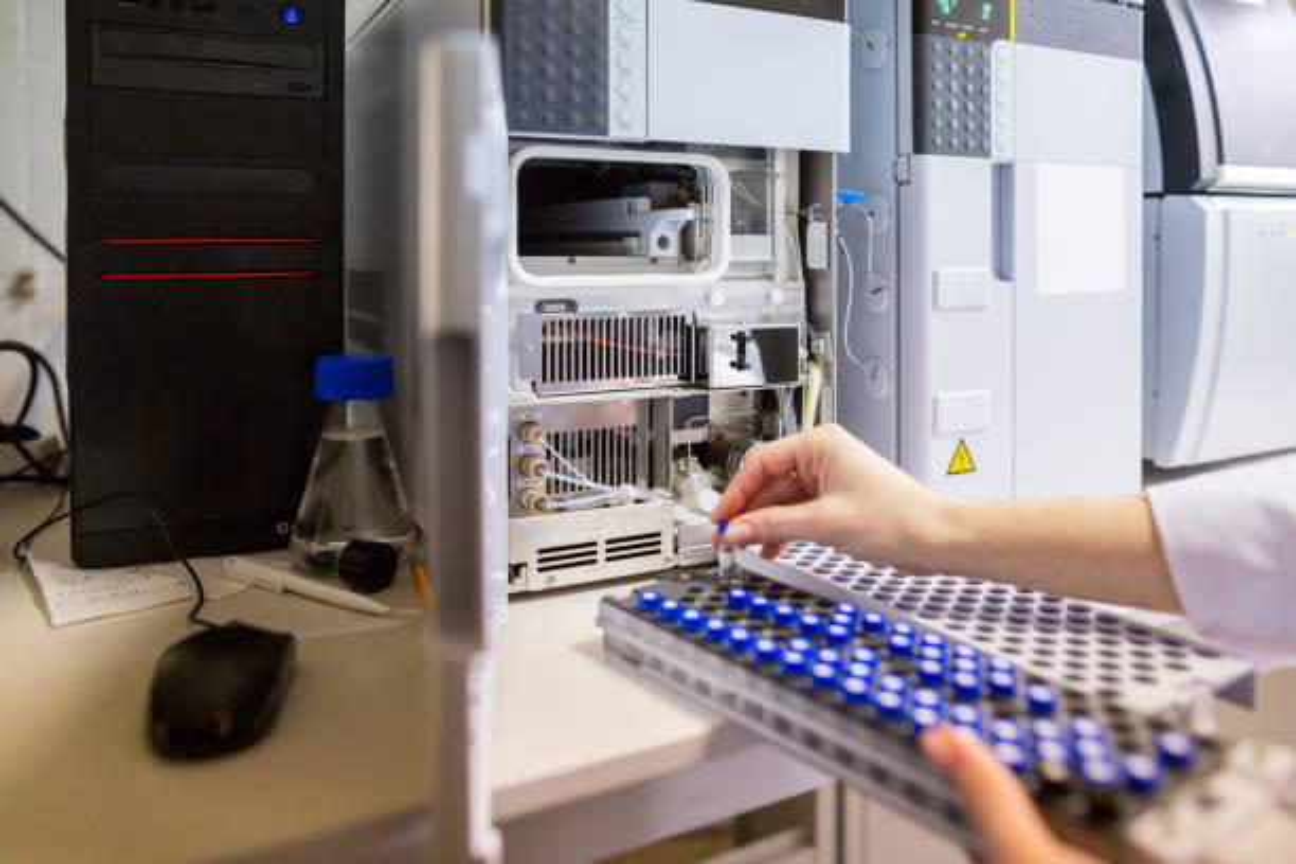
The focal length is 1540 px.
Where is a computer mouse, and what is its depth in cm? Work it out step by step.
Pixel: (219, 691)
Edges: (151, 740), (293, 636)
Apparent size = sqrt((293 - 151)^2 + (740 - 636)^2) = 176 px
True size ≈ 9.0 cm
Depth = focal length * true size / apparent size = 1540 * 9.0 / 176 = 78.8 cm
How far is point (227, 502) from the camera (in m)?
1.062
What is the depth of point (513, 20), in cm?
95.5
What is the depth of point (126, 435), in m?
1.029
